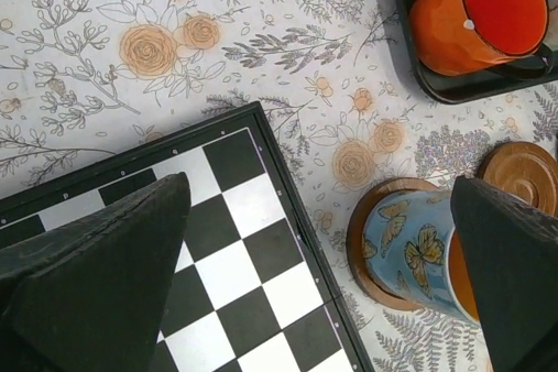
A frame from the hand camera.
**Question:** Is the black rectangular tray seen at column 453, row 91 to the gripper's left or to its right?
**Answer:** right

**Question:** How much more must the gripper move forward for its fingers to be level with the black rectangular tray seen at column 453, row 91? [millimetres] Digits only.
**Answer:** 227

